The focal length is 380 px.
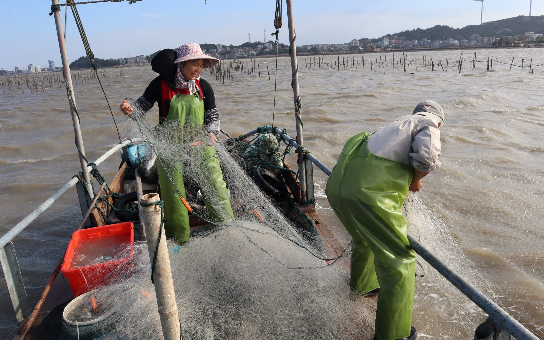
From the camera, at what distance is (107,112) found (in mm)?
18734

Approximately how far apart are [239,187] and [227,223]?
1.11ft

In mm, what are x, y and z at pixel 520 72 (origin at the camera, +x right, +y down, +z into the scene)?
(21231, -8293, 32188)

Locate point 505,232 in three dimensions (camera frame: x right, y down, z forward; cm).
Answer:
(349, 93, 564)

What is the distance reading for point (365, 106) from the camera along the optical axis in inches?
679

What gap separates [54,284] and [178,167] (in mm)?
1369

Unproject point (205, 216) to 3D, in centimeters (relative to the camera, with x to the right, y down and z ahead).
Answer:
(-65, 46, 367)

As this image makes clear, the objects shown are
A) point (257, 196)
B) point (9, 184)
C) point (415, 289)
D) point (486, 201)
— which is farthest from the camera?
point (9, 184)

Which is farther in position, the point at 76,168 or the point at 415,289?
the point at 76,168

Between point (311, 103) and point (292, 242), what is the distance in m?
16.4

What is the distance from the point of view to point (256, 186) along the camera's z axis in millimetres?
3461

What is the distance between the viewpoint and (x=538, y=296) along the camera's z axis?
4078 millimetres

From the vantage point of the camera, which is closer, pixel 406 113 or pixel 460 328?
pixel 460 328

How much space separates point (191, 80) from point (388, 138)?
71.5 inches

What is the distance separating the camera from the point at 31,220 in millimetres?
2496

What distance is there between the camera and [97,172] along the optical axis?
3.78 meters

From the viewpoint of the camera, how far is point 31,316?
2490 mm

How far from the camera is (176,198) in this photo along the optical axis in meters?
3.20

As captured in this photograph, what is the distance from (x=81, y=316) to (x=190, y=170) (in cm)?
133

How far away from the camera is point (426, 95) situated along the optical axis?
66.1 ft

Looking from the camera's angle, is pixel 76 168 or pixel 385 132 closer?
pixel 385 132

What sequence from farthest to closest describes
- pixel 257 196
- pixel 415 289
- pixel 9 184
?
pixel 9 184 → pixel 415 289 → pixel 257 196

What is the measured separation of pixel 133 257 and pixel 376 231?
1709 mm
